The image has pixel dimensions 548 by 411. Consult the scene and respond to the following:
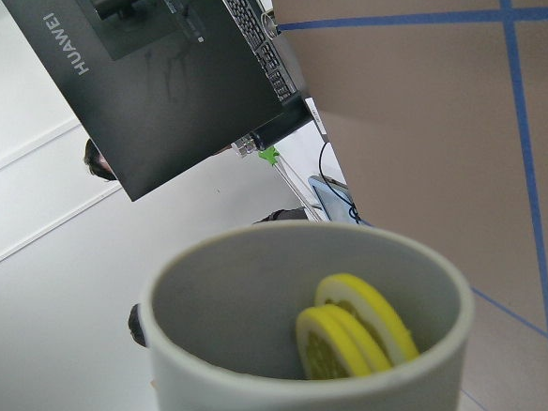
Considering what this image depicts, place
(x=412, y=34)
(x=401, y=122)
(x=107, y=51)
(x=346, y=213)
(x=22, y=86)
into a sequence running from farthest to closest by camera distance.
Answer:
1. (x=22, y=86)
2. (x=346, y=213)
3. (x=107, y=51)
4. (x=401, y=122)
5. (x=412, y=34)

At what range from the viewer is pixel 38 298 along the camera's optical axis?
8.341 feet

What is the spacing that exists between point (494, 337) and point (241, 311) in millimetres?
646

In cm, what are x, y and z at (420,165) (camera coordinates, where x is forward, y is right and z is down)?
(56.9, 19.1, -5.2)

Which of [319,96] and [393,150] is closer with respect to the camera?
[393,150]

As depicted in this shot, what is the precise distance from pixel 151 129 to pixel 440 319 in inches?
26.39

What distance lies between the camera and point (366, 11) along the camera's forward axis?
19.09 inches

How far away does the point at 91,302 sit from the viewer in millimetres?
2676

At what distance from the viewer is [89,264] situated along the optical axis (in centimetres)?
261.0

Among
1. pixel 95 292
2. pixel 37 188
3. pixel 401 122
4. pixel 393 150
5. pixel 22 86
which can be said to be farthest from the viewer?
pixel 95 292

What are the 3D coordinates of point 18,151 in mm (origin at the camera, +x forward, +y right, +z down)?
(2294, -1366, -288)

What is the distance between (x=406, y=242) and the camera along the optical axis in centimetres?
13.0

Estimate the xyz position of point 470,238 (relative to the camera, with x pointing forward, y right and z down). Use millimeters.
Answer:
(566, 254, 43)

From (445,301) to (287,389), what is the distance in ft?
0.212

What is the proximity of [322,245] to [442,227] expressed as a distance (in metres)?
0.519

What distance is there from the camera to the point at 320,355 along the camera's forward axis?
0.429ft

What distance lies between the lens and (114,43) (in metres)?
0.709

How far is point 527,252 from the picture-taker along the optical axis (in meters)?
0.480

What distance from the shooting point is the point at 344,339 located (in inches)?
4.61

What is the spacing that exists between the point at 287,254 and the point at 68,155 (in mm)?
2547

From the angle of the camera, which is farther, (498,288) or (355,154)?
(355,154)

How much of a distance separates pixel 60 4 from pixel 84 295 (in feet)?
7.524

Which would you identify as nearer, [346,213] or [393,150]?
[393,150]
